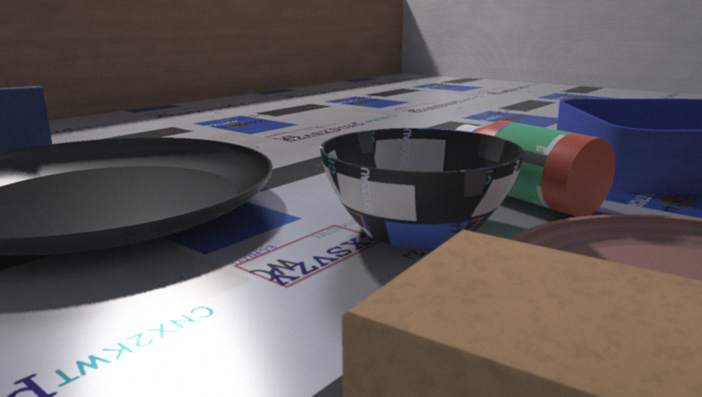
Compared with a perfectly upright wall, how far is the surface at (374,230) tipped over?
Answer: 37 deg
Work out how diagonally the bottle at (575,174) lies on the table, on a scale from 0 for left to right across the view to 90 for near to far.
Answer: 55 deg
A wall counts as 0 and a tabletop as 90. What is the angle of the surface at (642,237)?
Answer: 73 deg
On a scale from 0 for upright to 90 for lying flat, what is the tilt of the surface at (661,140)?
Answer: 0 deg
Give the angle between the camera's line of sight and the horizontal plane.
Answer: 18 deg
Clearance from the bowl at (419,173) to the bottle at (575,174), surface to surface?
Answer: 0.017 meters
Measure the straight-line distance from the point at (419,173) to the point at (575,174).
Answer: 0.104 meters
